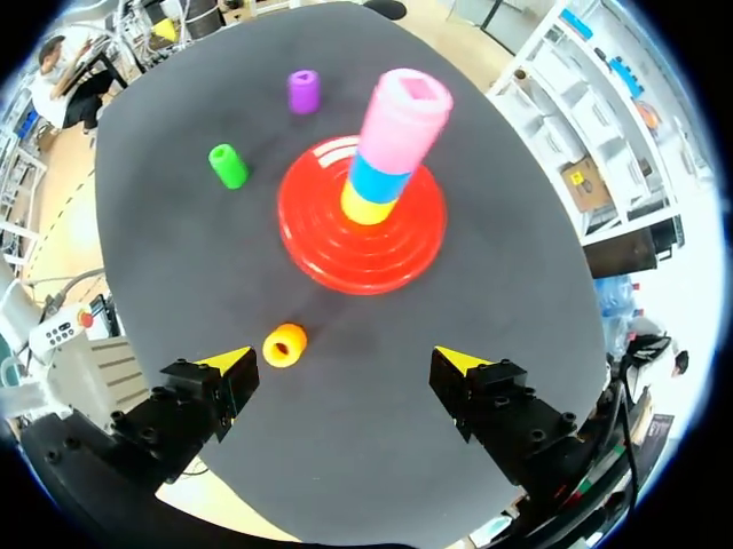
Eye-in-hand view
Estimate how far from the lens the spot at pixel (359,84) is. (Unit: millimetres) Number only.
272
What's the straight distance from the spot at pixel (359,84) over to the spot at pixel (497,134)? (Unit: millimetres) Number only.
224
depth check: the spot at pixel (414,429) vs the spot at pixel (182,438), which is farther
spot at pixel (414,429)
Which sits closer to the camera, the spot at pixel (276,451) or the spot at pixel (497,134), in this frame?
spot at pixel (276,451)
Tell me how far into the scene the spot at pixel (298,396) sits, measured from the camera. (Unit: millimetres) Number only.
213
